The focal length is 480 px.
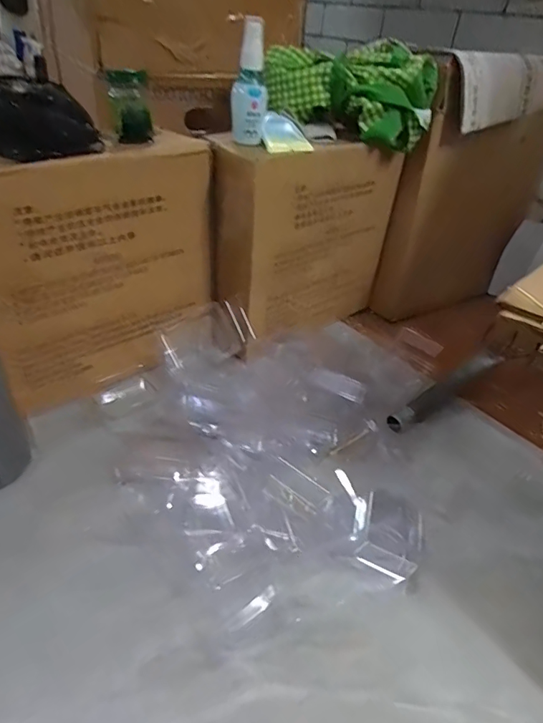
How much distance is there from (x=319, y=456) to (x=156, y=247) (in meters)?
0.31

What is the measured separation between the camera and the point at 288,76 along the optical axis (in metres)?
0.62

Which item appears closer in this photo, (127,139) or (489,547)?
(489,547)

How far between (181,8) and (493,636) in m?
1.06

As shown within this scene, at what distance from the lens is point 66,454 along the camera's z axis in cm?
51.0

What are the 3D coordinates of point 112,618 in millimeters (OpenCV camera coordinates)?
(-127, 205, 379)

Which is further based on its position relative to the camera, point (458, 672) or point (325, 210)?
point (325, 210)

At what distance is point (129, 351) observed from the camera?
2.006ft

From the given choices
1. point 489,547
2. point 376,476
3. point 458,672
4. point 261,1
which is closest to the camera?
point 458,672

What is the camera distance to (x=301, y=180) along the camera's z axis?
567 millimetres

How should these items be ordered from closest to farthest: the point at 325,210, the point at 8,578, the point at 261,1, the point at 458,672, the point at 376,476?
the point at 458,672 < the point at 8,578 < the point at 376,476 < the point at 325,210 < the point at 261,1

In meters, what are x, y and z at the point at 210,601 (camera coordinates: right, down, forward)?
(-0.051, 0.200, 0.396)

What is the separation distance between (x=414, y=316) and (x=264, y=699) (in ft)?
2.14

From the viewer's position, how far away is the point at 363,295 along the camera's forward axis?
2.558 feet

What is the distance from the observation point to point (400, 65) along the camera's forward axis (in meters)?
0.59

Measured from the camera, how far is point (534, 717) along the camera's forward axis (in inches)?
13.65

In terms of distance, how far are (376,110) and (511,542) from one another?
0.51 meters

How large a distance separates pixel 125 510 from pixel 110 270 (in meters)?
0.26

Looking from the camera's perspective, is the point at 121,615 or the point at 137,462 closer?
the point at 121,615

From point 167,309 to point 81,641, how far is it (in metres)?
0.38

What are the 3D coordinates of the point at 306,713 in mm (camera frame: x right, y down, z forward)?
(25, 251, 340)

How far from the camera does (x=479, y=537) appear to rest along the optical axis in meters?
0.47

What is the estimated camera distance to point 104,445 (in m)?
0.52
